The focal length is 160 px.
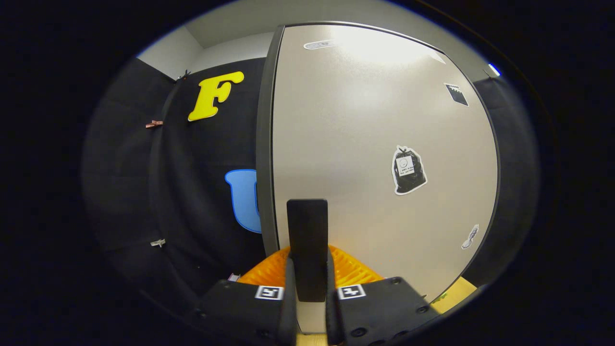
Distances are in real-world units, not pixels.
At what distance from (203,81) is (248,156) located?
0.592m

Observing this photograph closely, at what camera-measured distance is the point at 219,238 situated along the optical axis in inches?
21.11

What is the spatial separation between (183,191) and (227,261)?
40.1 centimetres

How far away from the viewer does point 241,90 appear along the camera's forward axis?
549 millimetres

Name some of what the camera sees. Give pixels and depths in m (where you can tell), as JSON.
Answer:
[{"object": "black cloth wall", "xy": [192, 192], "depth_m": 0.519}, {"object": "dark upright handle", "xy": [307, 240]}]

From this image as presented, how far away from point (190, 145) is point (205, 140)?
8.2 cm

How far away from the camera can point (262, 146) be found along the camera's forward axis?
6.94 inches

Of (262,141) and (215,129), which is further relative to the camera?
(215,129)

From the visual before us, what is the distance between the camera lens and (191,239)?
1.671ft

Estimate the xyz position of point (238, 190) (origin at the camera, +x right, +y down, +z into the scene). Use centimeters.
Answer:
(-26.9, 4.6, 53.6)

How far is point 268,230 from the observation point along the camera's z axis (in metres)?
0.183

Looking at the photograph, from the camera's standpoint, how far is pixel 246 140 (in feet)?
1.852

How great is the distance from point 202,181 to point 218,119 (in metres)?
0.305

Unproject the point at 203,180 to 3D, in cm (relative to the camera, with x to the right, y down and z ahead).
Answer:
(-43.8, 0.8, 53.8)

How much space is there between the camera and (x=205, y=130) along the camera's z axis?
1.761ft

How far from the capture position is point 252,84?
554mm

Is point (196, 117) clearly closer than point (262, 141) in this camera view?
No
